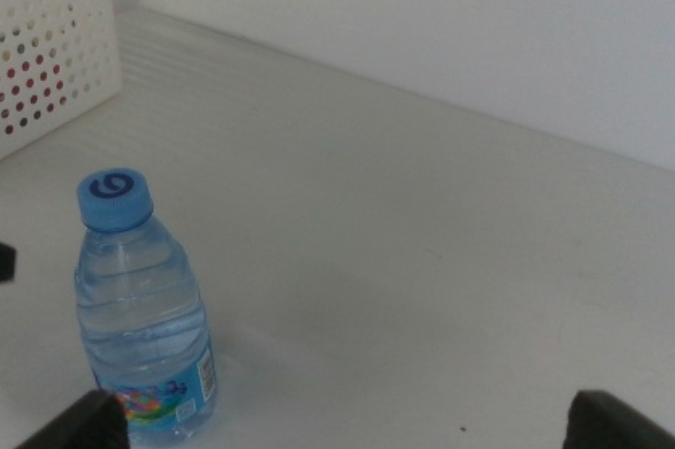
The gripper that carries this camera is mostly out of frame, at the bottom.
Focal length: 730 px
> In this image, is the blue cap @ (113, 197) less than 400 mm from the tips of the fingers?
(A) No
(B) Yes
(B)
